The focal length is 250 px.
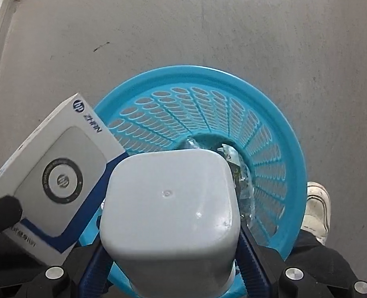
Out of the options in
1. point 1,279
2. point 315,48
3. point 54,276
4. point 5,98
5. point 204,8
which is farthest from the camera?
point 5,98

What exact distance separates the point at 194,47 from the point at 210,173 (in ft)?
1.525

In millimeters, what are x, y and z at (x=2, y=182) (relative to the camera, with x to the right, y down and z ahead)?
(-111, 19, 121)

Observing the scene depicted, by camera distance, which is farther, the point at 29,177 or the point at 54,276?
the point at 29,177

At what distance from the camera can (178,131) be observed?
44.6 centimetres

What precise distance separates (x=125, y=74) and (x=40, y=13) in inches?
18.06

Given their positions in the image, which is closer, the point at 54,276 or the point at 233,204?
the point at 54,276

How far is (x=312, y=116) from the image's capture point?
44.0cm

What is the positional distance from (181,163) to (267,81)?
42.3 centimetres

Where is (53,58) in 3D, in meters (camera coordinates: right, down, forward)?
(-0.365, -0.267, 0.600)

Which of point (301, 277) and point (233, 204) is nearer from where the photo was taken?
point (301, 277)

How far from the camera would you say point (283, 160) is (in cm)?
24.3

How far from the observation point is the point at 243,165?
0.449 metres

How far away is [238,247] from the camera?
99 mm

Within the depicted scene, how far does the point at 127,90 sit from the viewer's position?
0.877 ft

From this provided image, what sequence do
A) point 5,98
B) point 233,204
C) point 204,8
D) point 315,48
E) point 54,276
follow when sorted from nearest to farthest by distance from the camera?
1. point 54,276
2. point 233,204
3. point 315,48
4. point 204,8
5. point 5,98

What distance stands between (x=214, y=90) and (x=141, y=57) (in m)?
0.337

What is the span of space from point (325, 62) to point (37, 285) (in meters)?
0.560

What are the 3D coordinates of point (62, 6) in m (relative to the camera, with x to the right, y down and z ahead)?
(-0.372, -0.457, 0.612)

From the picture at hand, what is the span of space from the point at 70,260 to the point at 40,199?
0.076 m

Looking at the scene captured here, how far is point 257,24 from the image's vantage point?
47.4cm

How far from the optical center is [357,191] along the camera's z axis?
405mm

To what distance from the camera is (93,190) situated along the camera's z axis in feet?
0.549
